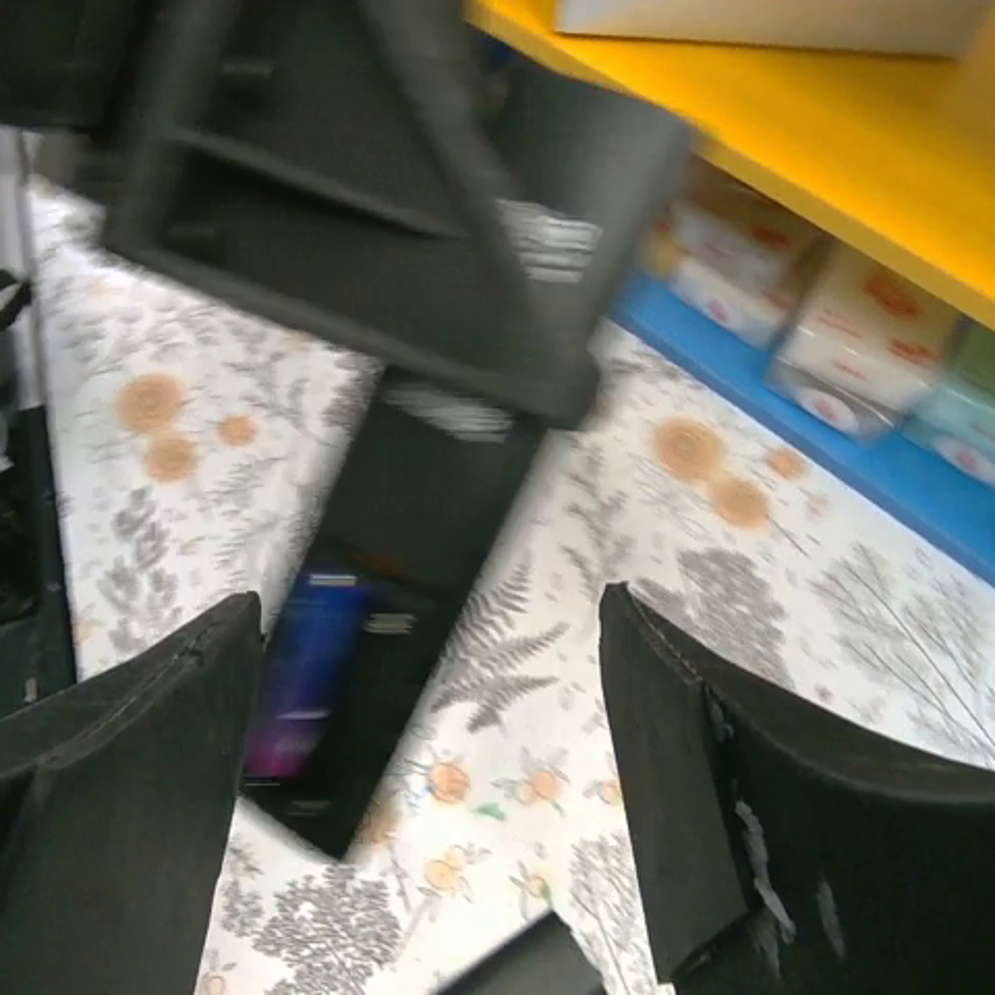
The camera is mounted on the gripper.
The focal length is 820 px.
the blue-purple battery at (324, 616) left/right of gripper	left
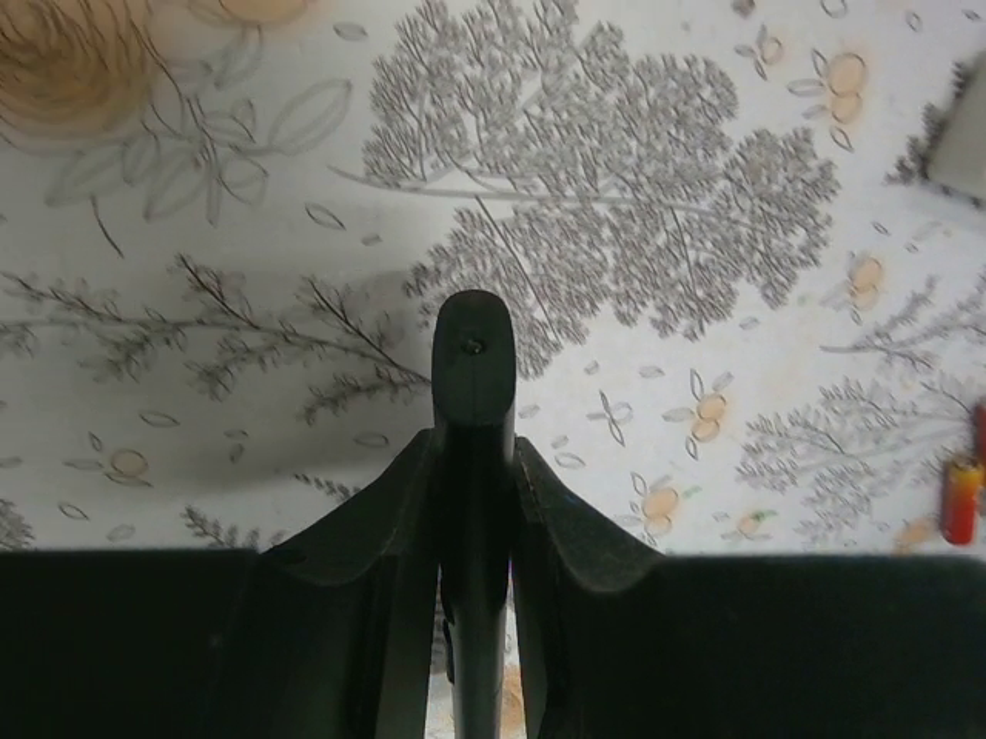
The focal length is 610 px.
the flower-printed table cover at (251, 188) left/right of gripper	left
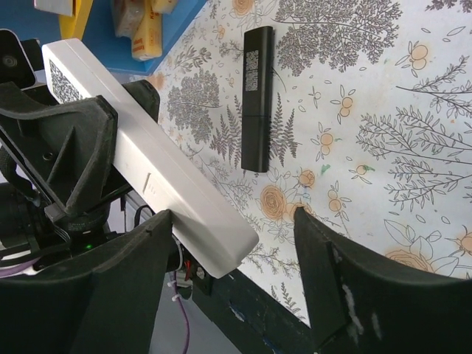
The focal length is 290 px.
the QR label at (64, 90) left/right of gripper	left
